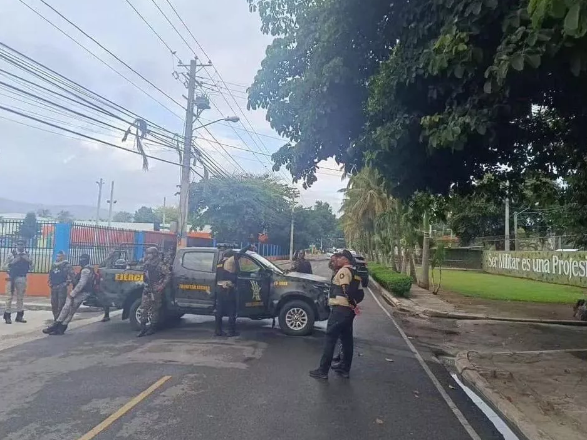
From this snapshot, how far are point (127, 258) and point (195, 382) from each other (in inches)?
554

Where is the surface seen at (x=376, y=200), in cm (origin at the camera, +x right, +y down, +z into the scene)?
(589, -137, 3948)

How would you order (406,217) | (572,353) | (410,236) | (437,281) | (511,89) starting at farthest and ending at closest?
(437,281) > (410,236) > (406,217) > (572,353) > (511,89)

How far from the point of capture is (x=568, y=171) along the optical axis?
1392cm

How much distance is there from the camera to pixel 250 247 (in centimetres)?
1165

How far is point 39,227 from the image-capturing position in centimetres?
1704

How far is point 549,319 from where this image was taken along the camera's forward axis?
51.8 ft

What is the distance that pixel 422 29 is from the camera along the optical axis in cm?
712

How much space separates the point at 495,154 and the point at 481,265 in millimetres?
49190

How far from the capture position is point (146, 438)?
5129mm

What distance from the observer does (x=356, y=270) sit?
27.1 feet

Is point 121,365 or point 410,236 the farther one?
point 410,236

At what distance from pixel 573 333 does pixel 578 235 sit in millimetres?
6378

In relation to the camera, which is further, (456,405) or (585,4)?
(456,405)

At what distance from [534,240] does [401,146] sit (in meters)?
57.6

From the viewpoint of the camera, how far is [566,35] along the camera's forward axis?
4.83 m

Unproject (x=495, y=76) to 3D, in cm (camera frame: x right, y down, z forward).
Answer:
(211, -151, 582)

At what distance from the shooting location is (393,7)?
25.2 ft

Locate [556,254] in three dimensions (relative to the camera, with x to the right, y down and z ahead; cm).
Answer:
(1609, 210, 3413)

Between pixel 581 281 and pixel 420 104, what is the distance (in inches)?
1053

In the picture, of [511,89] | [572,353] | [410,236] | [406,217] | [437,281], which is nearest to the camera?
[511,89]

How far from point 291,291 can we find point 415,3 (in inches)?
235

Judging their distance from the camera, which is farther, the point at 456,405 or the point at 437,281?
the point at 437,281
